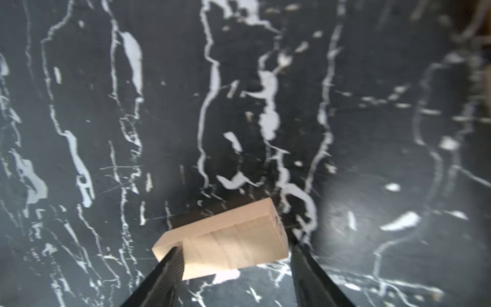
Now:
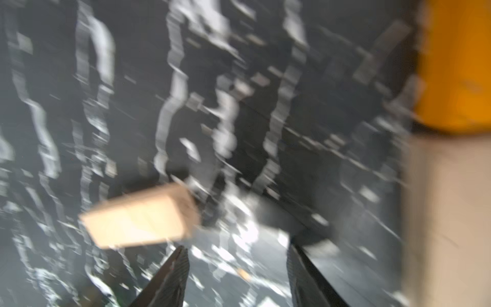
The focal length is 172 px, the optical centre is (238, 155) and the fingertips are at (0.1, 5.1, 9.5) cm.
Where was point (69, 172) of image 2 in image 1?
[105, 197]
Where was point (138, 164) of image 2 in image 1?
[181, 173]
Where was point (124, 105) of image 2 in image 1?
[160, 111]
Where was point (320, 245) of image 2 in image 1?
[401, 221]
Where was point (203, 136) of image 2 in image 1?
[248, 125]
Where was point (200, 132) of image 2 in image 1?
[246, 121]
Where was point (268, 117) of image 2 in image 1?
[319, 86]
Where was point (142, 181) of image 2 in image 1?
[185, 190]
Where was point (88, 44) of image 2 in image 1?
[116, 59]
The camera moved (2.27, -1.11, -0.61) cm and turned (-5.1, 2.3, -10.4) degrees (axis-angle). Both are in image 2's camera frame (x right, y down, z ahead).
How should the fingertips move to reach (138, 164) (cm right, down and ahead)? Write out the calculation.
Match in image 1: (181, 173)
Lens distortion: small
Without the rotation = (181, 173) rotated by (5.1, -2.3, 10.4) degrees = (172, 147)
Parallax in x = 172 − 138 = 34 px
Pixels from centre = 172 − 238 = -66 px
Depth = (focal length × move right − pixels from centre × move ahead) ÷ parallax = (172 × 2.27 − (-66) × (-0.61)) ÷ 34 = (390.44 − 40.26) ÷ 34 = 350.18 ÷ 34 = 10.3 cm
Right of the camera = (x − centre x) × depth ÷ focal length = (138 − 238) × 10.3 ÷ 172 = -6.0 cm
Down from the camera = (y − centre y) × depth ÷ focal length = (164 − 155) × 10.3 ÷ 172 = 0.5 cm
From the fingertips = (right, down, depth) − fingertips = (-6.0, 0.5, 10.3) − (0.1, 5.1, 9.5) = (-6.1, -4.6, 0.8) cm
Would the fingertips close on that exact spot? no
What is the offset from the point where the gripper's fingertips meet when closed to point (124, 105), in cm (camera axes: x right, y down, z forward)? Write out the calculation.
Match in image 1: (160, 111)
Lens distortion: small
Without the rotation = (160, 111) rotated by (5.1, -2.3, 10.4) degrees = (160, 78)
Parallax in x = 160 − 124 = 36 px
Pixels from centre = 160 − 238 = -78 px
Depth = (focal length × move right − pixels from centre × move ahead) ÷ parallax = (172 × 2.27 − (-78) × (-0.61)) ÷ 36 = (390.44 − 47.58) ÷ 36 = 342.86 ÷ 36 = 9.5 cm
Right of the camera ≈ -6.3 cm
Down from the camera ≈ -2.6 cm
From the fingertips = (right, down, depth) − fingertips = (-6.3, -2.6, 9.5) − (0.1, 5.1, 9.5) = (-6.4, -7.7, 0.0) cm
Would the fingertips close on that exact spot? no
